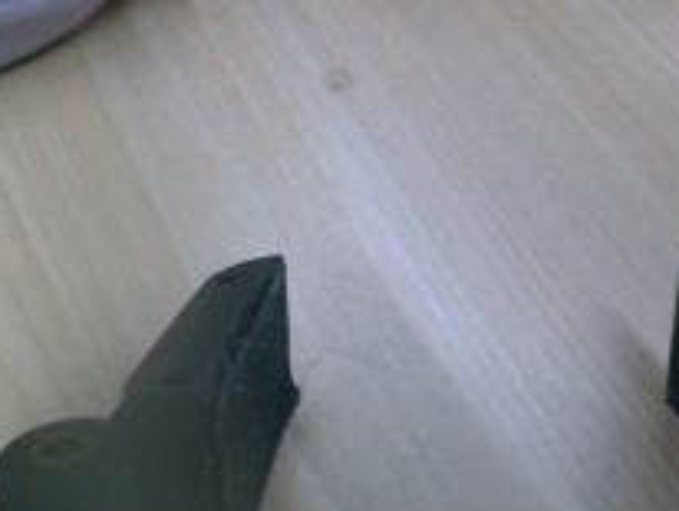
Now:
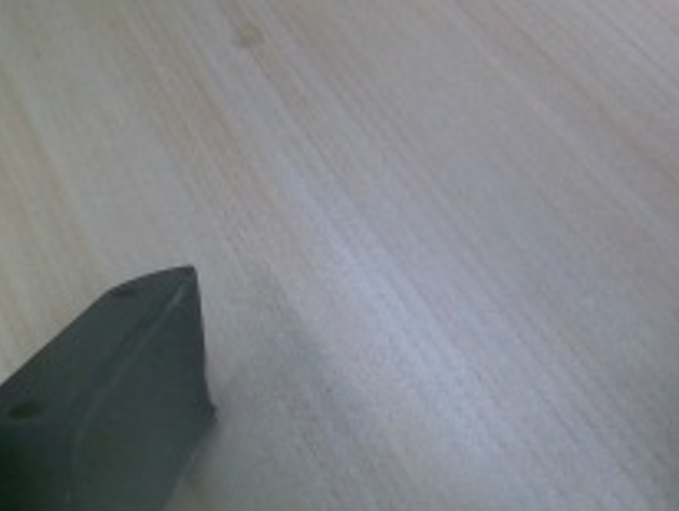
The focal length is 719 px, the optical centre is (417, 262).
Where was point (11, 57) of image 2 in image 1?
[113, 95]
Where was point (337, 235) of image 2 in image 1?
[430, 289]
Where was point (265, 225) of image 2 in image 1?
[360, 276]
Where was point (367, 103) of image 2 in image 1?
[457, 155]
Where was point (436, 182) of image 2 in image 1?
[525, 239]
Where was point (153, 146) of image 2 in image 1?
[251, 191]
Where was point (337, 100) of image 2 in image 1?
[428, 151]
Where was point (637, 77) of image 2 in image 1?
out of view
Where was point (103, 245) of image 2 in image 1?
hidden
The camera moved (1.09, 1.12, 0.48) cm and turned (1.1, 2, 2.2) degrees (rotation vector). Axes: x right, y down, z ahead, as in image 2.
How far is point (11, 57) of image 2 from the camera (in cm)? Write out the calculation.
Same point in image 1: (113, 95)
Lens distortion: small
Without the rotation = (113, 95) rotated by (-1.1, -2, -2.2) degrees = (78, 119)
Disparity in x = 78 − 11 = 67 px
Pixels from centre = 78 − 417 = -339 px
Depth = (focal length × move right − pixels from centre × move ahead) / disparity = (719 × 1.09 − (-339) × 0.48) / 67 = (783.71 − (-162.72)) / 67 = 946.43 / 67 = 14.1 cm
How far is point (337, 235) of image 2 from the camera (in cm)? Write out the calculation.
Same point in image 1: (430, 289)
Lens distortion: small
Without the rotation = (430, 289) rotated by (-1.1, -2, -2.2) degrees = (406, 303)
Disparity in x = 406 − 337 = 69 px
Pixels from centre = 406 − 417 = -11 px
Depth = (focal length × move right − pixels from centre × move ahead) / disparity = (719 × 1.09 − (-11) × 0.48) / 69 = (783.71 − (-5.28)) / 69 = 788.99 / 69 = 11.4 cm
